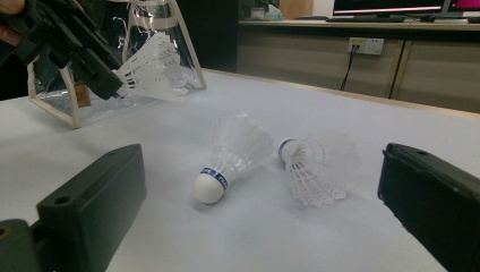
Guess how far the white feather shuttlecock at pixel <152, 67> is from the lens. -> ~21.0 centimetres.
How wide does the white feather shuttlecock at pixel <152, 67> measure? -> ~4.9 centimetres.
